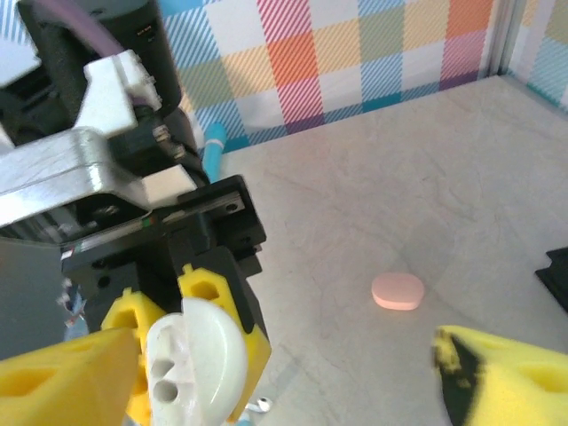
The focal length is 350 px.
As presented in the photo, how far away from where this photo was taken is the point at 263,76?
68.1cm

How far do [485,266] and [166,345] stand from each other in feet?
1.384

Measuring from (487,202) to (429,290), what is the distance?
17.3 centimetres

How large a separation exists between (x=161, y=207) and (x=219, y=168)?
516 mm

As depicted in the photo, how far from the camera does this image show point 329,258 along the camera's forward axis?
1.600 ft

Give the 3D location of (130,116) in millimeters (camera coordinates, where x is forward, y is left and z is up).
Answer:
(118, 50, 33)

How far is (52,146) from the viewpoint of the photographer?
0.105 meters

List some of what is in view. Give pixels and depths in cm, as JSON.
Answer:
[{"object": "pink case", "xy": [398, 292], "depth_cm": 40.6}]

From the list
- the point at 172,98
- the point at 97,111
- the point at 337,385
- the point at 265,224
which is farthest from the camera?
the point at 265,224

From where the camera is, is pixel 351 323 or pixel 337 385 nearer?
pixel 337 385

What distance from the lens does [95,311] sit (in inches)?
5.86

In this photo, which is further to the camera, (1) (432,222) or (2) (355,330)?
(1) (432,222)

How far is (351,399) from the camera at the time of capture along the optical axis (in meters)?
0.363

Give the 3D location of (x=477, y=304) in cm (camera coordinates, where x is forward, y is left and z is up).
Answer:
(40.1, -23.0, -10.5)

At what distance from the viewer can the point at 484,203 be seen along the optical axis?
49.5cm

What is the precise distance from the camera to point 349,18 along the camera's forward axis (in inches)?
24.93

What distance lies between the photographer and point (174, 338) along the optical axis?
13.5 cm

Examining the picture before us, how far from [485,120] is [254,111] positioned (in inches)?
17.25
